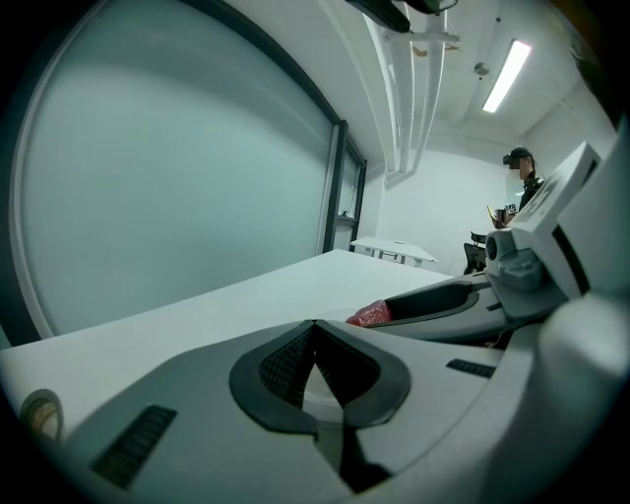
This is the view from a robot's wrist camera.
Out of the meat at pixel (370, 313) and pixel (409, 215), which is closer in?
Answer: The meat at pixel (370, 313).
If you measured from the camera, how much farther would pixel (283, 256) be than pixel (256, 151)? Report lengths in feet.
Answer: About 1.2 feet.
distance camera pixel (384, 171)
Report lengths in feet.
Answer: About 5.8 feet.
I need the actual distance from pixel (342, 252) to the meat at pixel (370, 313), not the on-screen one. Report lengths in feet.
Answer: About 1.8 feet.
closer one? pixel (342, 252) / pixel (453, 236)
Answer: Pixel (342, 252).
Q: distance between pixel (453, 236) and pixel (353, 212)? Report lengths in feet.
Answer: About 6.8 feet.
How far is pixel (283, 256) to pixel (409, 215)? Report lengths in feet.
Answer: About 8.9 feet.
